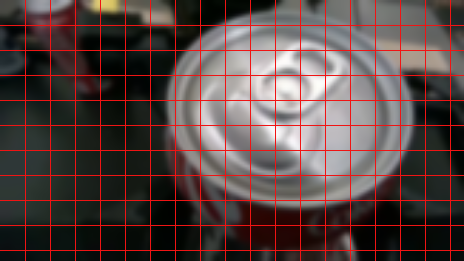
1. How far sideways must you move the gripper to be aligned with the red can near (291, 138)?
Right by 4 millimeters.
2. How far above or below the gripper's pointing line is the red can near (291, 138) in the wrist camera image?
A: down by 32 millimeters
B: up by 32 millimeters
B
